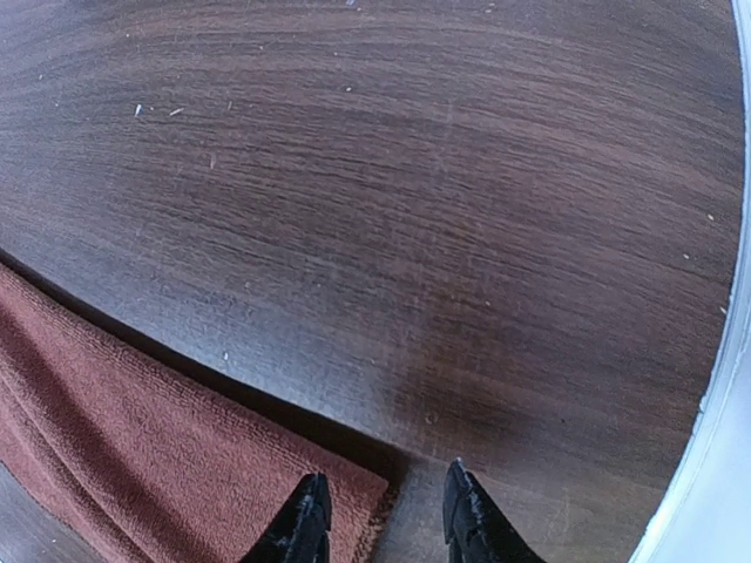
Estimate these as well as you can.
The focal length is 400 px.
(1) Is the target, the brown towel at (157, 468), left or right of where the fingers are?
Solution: Hmm, left.
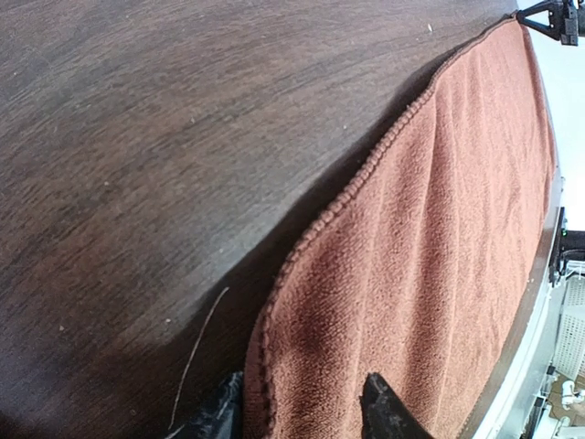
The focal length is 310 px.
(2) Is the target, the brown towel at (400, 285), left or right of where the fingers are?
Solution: Hmm, right.
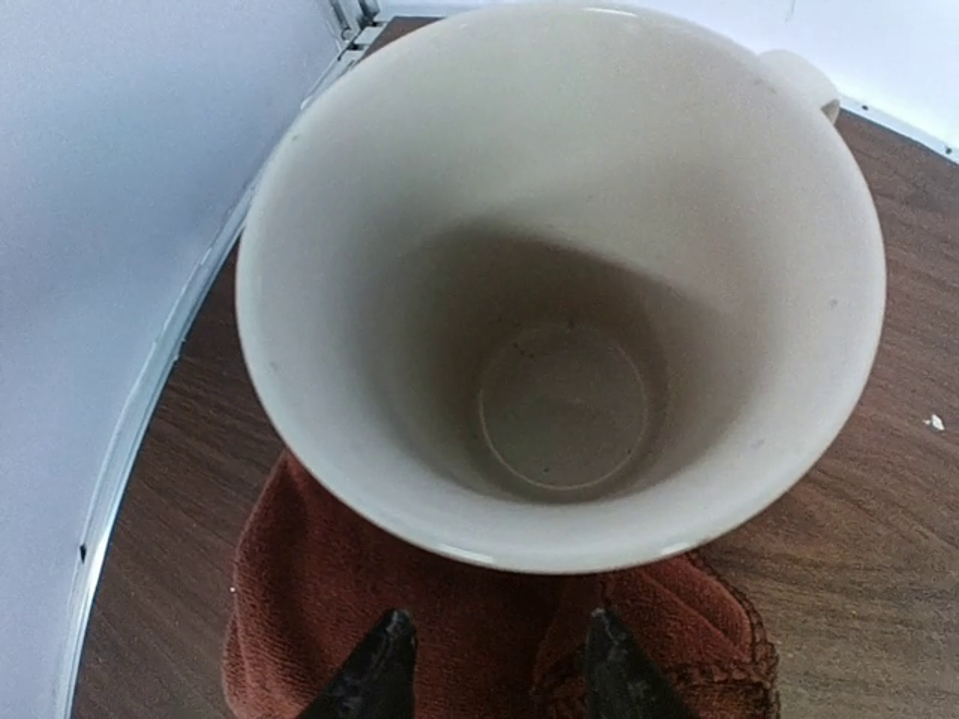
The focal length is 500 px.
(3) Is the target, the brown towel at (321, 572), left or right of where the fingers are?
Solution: Hmm, left.
